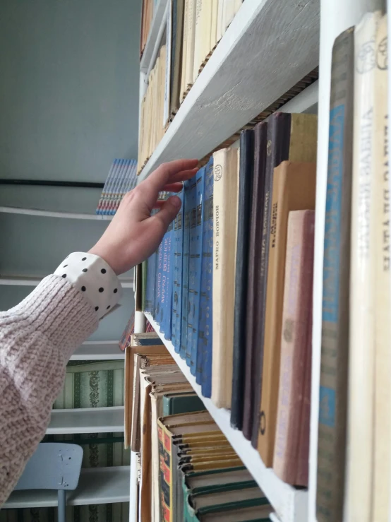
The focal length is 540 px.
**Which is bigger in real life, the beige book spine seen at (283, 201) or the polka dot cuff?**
the beige book spine

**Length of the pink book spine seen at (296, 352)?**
about 17.0 cm

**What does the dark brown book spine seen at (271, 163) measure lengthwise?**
about 23.1 cm

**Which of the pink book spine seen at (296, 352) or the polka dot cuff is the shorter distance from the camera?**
the pink book spine

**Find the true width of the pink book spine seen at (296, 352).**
about 1.7 cm

